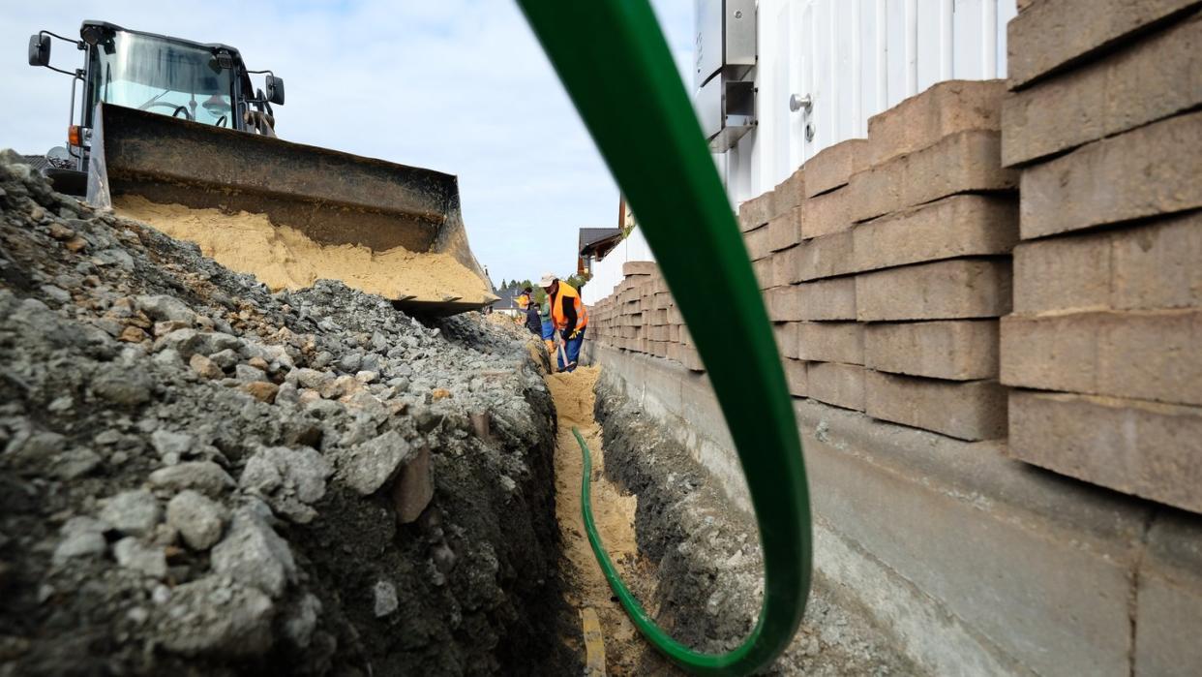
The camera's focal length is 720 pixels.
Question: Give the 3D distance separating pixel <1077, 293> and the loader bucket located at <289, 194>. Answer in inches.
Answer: ~153 in

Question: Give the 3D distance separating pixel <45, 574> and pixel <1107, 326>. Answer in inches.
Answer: ~84 in

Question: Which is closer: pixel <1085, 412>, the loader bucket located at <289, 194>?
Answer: pixel <1085, 412>

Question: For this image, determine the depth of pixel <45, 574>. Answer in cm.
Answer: ~131 cm

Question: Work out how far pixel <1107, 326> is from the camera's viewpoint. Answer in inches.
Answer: ~60 in

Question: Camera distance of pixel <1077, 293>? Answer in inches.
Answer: ~62 in

